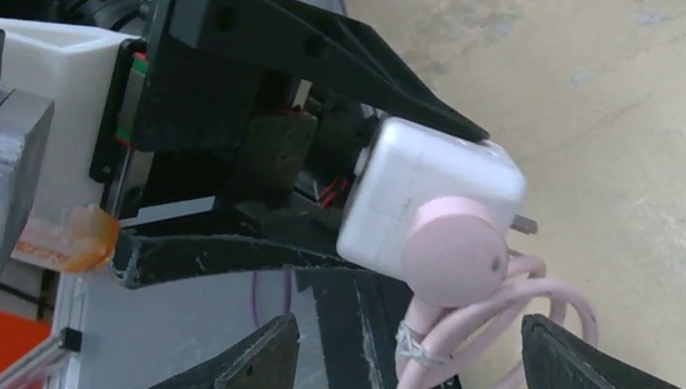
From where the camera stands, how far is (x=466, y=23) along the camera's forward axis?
0.529 metres

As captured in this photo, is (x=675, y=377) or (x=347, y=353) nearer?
(x=675, y=377)

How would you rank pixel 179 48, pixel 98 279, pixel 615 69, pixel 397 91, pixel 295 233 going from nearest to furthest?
pixel 179 48
pixel 397 91
pixel 295 233
pixel 615 69
pixel 98 279

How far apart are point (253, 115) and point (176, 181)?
0.039m

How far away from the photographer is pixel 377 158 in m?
0.187

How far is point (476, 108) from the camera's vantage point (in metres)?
0.474

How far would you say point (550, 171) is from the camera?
1.306 ft

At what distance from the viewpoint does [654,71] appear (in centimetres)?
37.2

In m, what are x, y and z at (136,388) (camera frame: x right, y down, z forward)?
(-0.229, 0.218, 0.636)

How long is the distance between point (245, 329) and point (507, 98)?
33.5 cm

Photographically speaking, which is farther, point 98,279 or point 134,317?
point 98,279

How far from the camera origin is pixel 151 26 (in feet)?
0.567

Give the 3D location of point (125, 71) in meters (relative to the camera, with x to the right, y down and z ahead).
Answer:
(-0.068, -0.038, 0.182)

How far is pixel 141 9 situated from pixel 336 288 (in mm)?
313

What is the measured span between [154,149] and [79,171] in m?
0.025

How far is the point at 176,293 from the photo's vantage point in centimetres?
66.1

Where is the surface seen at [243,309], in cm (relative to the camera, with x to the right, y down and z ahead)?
(-9.9, 11.7, 56.6)

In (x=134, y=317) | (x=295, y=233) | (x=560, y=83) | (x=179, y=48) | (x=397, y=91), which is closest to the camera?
(x=179, y=48)

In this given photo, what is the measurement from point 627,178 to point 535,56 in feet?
0.493

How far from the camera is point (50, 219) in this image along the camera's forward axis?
0.192 meters

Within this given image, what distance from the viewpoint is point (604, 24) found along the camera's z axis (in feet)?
1.376

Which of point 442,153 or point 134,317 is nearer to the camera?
point 442,153

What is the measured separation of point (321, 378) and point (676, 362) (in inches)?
10.89
